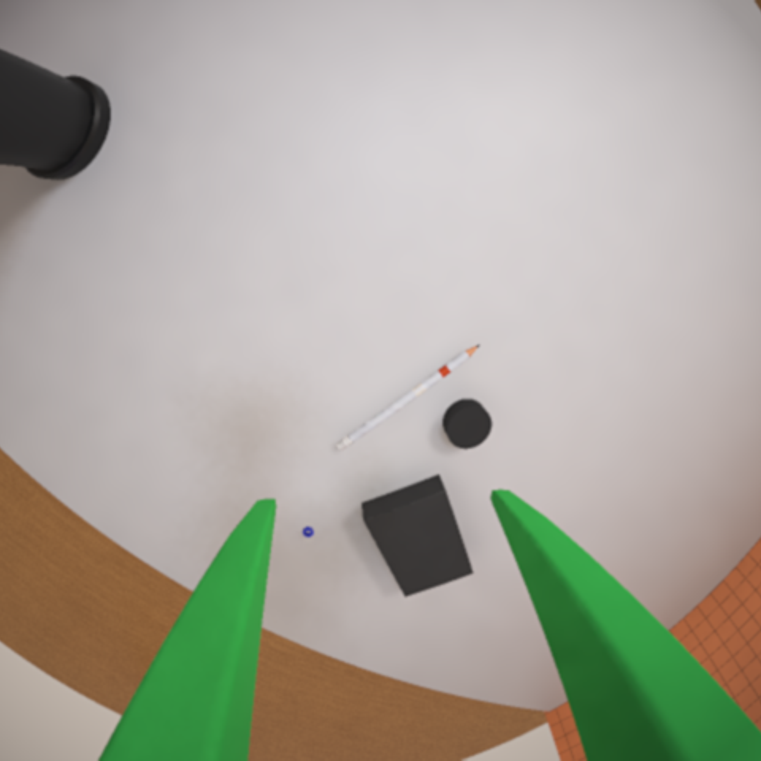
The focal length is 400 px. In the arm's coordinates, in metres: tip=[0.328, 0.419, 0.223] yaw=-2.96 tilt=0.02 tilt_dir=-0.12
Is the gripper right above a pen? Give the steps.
Pen: pixel (406, 398)
Going straight down, the gripper lands at: (354, 333)
Error right in the picture ≈ 0.041 m
Error up in the picture ≈ -0.050 m
Picture right, in the arm's axes = (cos(yaw), sin(yaw)) = (cos(-2.96), sin(-2.96)) = (-0.984, -0.181)
Picture up, in the arm's axes = (-sin(yaw), cos(yaw)) = (0.181, -0.984)
Move = error right * picture right + error up * picture up = 0.041 * (-0.984, -0.181) + (-0.050) * (0.181, -0.984) = (-0.049, 0.042) m
Goal = tip + move = (0.328, 0.419) + (-0.049, 0.042) = (0.279, 0.461) m
Length of the move = sqrt((-0.049)^2 + 0.042^2) = 0.065 m
Lined up (within 0.02 m)? 0.065 >= 0.02, so no
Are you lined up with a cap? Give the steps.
Cap: pixel (466, 424)
Going straight down, the gripper lands at: (354, 333)
Error right in the picture ≈ 0.090 m
Error up in the picture ≈ -0.069 m
Picture right, in the arm's axes = (cos(yaw), sin(yaw)) = (cos(-2.96), sin(-2.96)) = (-0.984, -0.181)
Picture up, in the arm's axes = (-sin(yaw), cos(yaw)) = (0.181, -0.984)
Move = error right * picture right + error up * picture up = 0.090 * (-0.984, -0.181) + (-0.069) * (0.181, -0.984) = (-0.101, 0.052) m
Goal = tip + move = (0.328, 0.419) + (-0.101, 0.052) = (0.227, 0.471) m
Length of the move = sqrt((-0.101)^2 + 0.052^2) = 0.114 m
Lined up (within 0.02 m)? 0.114 >= 0.02, so no
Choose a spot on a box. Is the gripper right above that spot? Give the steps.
Box: pixel (417, 536)
Going straight down, the gripper lands at: (354, 333)
Error right in the picture ≈ 0.058 m
Error up in the picture ≈ -0.177 m
Picture right, in the arm's axes = (cos(yaw), sin(yaw)) = (cos(-2.96), sin(-2.96)) = (-0.984, -0.181)
Picture up, in the arm's axes = (-sin(yaw), cos(yaw)) = (0.181, -0.984)
Move = error right * picture right + error up * picture up = 0.058 * (-0.984, -0.181) + (-0.177) * (0.181, -0.984) = (-0.089, 0.164) m
Goal = tip + move = (0.328, 0.419) + (-0.089, 0.164) = (0.239, 0.583) m
Length of the move = sqrt((-0.089)^2 + 0.164^2) = 0.187 m
Lined up (within 0.02 m)? 0.187 >= 0.02, so no
